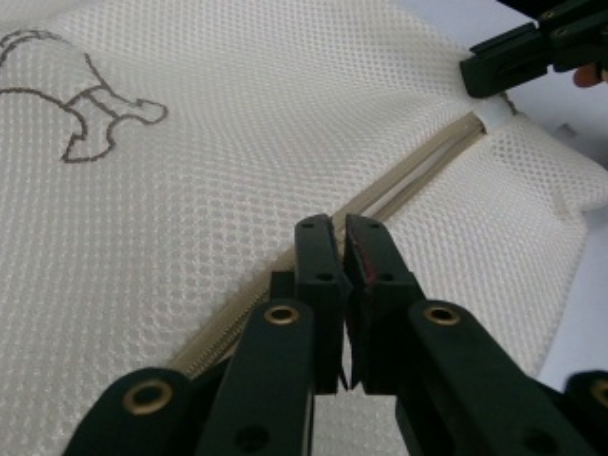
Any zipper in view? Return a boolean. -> true
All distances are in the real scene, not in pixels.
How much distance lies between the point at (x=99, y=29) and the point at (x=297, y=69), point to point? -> 0.103 m
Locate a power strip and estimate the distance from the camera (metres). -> I can't find the power strip in this picture.
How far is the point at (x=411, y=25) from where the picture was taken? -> 0.226 m
